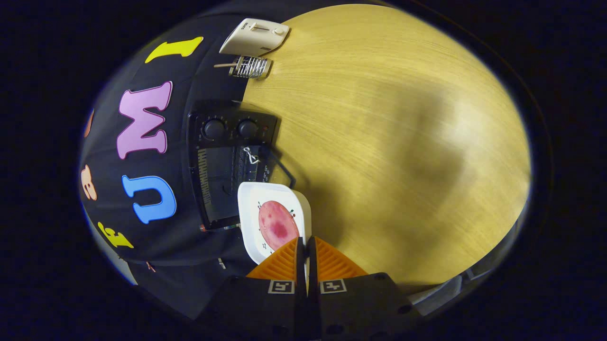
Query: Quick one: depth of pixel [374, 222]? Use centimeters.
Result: Around 20.9 cm
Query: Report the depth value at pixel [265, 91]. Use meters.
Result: Around 0.334 m
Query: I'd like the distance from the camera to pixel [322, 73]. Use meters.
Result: Around 0.215 m
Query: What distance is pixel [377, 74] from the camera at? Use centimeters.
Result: Around 15.6 cm
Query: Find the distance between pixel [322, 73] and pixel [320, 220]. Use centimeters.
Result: Around 31.6 cm
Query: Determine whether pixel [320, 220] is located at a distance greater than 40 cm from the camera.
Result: No
